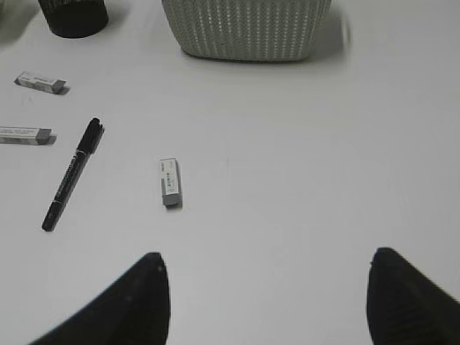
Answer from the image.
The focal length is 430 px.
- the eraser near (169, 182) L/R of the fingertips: left
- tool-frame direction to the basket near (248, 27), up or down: up
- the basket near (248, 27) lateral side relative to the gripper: left
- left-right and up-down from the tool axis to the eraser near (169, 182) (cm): 9.2 to the left / 8.5 down
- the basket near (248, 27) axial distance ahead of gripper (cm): 43.1
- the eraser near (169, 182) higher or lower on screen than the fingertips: higher
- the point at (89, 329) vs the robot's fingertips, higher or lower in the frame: lower
